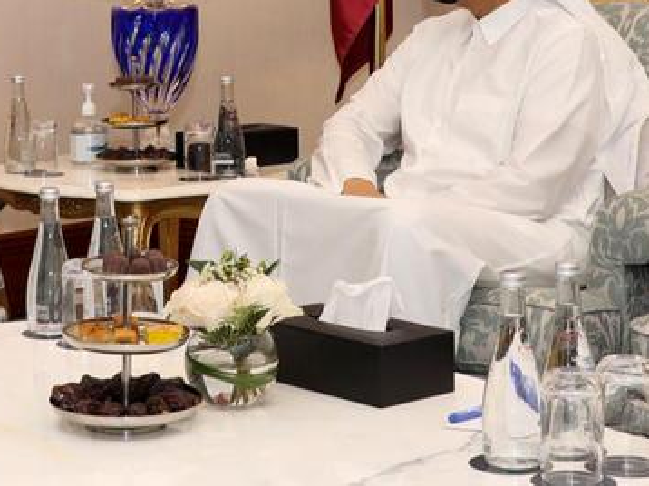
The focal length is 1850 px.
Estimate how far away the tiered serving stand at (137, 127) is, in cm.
539.5
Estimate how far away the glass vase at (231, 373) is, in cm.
320.5
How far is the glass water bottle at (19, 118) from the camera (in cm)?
539.5
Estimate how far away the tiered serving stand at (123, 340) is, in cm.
310.2
